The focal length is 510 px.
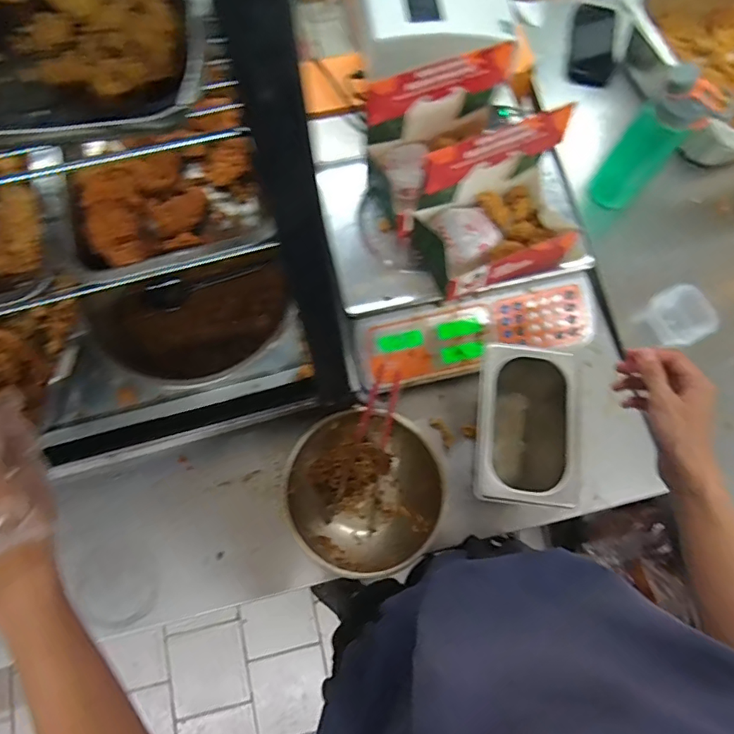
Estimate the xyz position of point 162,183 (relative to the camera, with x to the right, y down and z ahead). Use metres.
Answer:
(-0.211, -0.189, 0.528)

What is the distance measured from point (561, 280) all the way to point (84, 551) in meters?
0.696

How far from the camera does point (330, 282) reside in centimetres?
42.5

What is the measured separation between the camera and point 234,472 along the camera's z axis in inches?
27.56

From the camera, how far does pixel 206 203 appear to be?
0.542 metres

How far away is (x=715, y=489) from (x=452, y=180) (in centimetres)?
39.9

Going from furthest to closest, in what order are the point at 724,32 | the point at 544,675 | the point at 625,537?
the point at 625,537 > the point at 724,32 > the point at 544,675

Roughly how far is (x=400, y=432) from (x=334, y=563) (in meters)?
0.184

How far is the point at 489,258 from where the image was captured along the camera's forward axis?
62.7 centimetres

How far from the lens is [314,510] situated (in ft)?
2.140

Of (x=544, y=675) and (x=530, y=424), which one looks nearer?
(x=544, y=675)

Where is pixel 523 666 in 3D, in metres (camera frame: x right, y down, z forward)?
(0.101, 0.194, 0.333)

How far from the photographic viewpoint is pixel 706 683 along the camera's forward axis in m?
0.266

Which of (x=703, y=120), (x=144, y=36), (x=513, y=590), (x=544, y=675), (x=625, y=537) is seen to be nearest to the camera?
(x=544, y=675)

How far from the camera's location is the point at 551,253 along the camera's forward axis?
2.109 feet

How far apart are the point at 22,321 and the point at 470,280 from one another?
53.0cm

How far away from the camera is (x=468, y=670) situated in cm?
33.9

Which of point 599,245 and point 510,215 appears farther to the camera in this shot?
point 599,245

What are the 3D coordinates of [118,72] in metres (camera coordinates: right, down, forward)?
(-0.156, -0.185, 0.322)

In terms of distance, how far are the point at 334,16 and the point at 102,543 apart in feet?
7.224

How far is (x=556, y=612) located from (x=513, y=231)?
46.0cm

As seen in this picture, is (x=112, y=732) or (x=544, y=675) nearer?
(x=544, y=675)

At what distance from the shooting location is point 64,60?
352 mm
